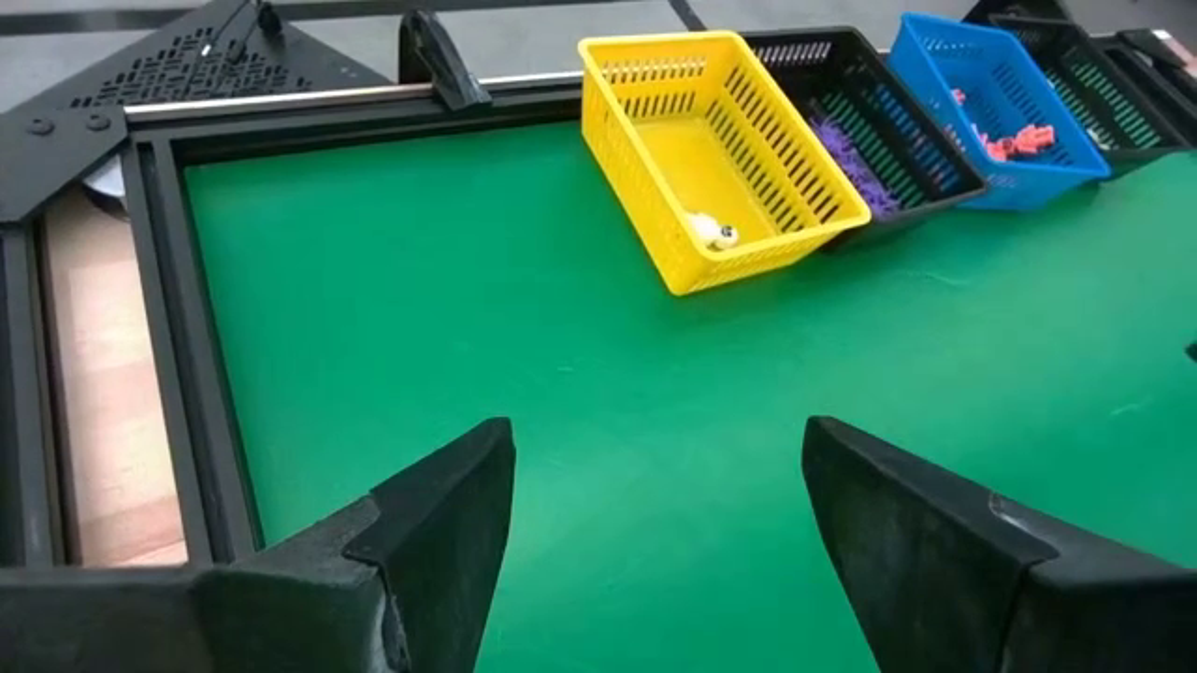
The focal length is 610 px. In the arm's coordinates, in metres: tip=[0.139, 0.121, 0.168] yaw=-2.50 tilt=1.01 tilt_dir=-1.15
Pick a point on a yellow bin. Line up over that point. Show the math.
Yellow bin: pixel (700, 139)
Going straight down, the gripper lands at: (502, 621)
Offset right in the image ~ 0.093 m
Offset up in the image ~ 0.282 m
Image right, in the arm's axes = (cos(yaw), sin(yaw)) = (cos(-2.50), sin(-2.50)) = (-0.801, -0.598)
Image up, in the arm's axes = (-sin(yaw), cos(yaw)) = (0.598, -0.801)
Move = offset right * image right + offset up * image up = 0.093 * (-0.801, -0.598) + 0.282 * (0.598, -0.801) = (0.094, -0.281) m
New position = tip + move = (0.139, 0.121) + (0.094, -0.281) = (0.233, -0.160) m
Length of the move = sqrt(0.094**2 + (-0.281)**2) = 0.296 m
Lined up already (within 0.02 m)? 0.296 >= 0.02, so no
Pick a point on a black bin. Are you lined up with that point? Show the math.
Black bin: pixel (825, 66)
Going straight down, the gripper lands at: (502, 621)
Offset right in the image ~ 0.180 m
Offset up in the image ~ 0.354 m
Image right, in the arm's axes = (cos(yaw), sin(yaw)) = (cos(-2.50), sin(-2.50)) = (-0.801, -0.598)
Image up, in the arm's axes = (-sin(yaw), cos(yaw)) = (0.598, -0.801)
Move = offset right * image right + offset up * image up = 0.180 * (-0.801, -0.598) + 0.354 * (0.598, -0.801) = (0.068, -0.391) m
New position = tip + move = (0.139, 0.121) + (0.068, -0.391) = (0.207, -0.270) m
Length of the move = sqrt(0.068**2 + (-0.391)**2) = 0.397 m
Lined up (within 0.02 m)? 0.397 >= 0.02, so no
